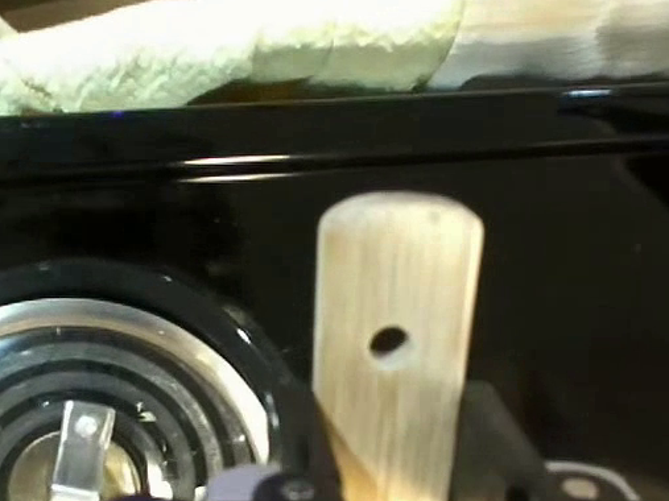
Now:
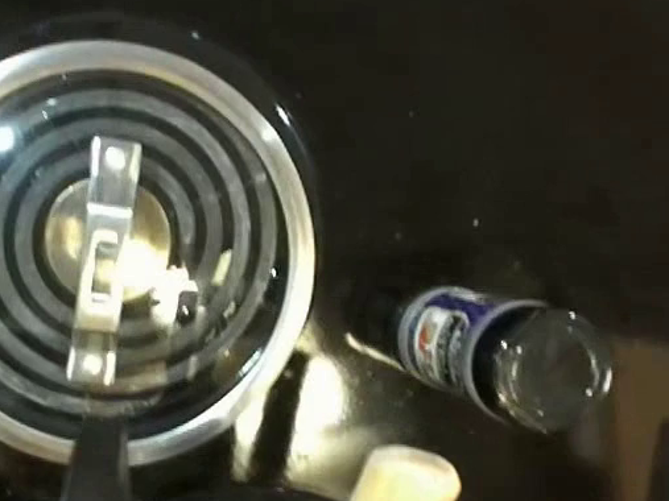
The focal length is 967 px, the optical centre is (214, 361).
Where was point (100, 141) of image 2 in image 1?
[73, 406]
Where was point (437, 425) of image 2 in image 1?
out of view
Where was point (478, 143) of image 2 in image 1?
hidden
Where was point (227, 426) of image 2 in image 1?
out of view
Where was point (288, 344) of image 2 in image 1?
out of view
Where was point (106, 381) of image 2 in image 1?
out of view
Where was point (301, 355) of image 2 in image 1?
out of view
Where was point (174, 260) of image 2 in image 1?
out of view
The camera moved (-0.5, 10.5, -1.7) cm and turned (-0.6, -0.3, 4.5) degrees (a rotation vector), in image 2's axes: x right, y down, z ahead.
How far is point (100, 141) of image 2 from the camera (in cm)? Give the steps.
Same point in image 1: (73, 406)
Lens distortion: small
Without the rotation = (73, 406) rotated by (0.6, 0.3, -4.5) degrees = (82, 407)
Shift in y = 407 − 141 = 266 px
Pixels from centre = 407 − 361 = 46 px
Depth = (focal length × move down − pixels from centre × move ahead) ÷ shift = (967 × 10.5 − 46 × (-1.7)) ÷ 266 = (10153.5 − (-78.2)) ÷ 266 = 10231.7 ÷ 266 = 38.5 cm
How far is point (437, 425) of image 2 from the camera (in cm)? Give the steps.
Same point in image 1: out of view, so can't triangulate
Depth by eye ≈ 45.5 cm
